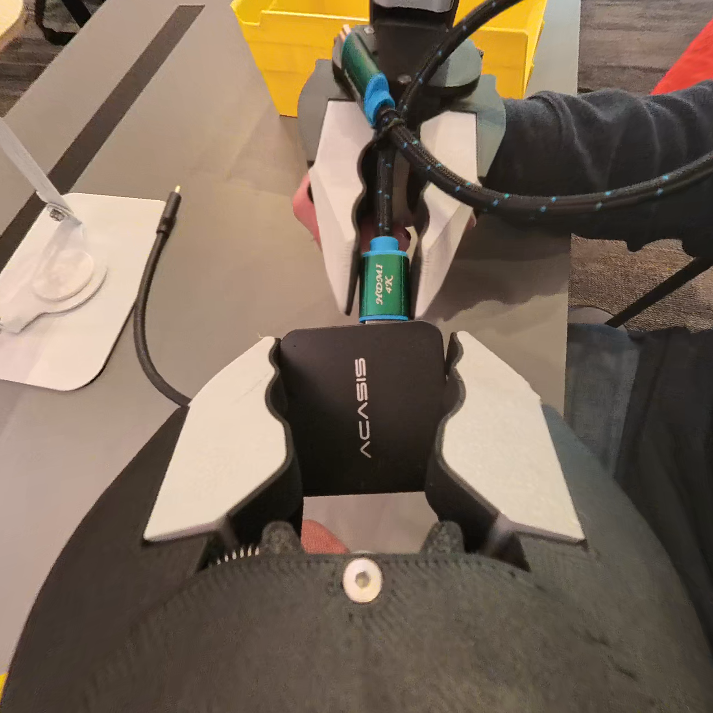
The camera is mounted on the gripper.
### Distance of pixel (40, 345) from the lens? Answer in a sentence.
Seen from the camera, pixel (40, 345) lies at a depth of 31.8 cm.

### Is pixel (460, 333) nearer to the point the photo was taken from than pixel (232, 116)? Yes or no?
Yes.

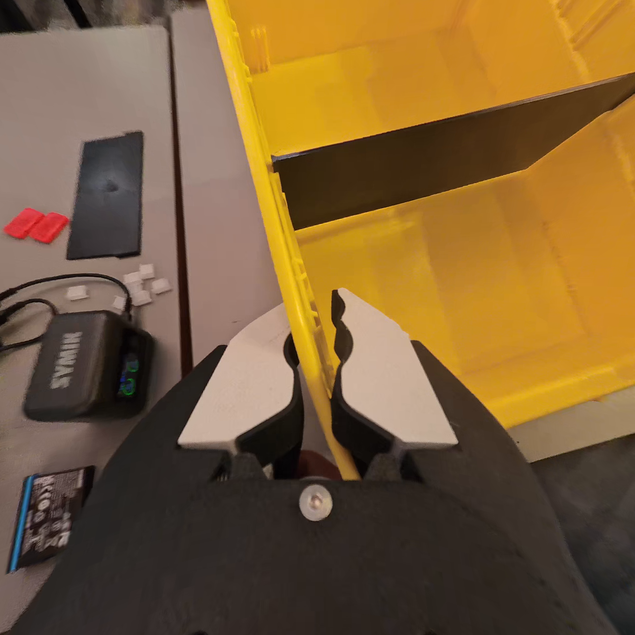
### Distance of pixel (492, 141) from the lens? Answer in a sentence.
Seen from the camera, pixel (492, 141) lies at a depth of 14.9 cm.

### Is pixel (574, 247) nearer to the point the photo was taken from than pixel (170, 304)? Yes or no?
Yes.

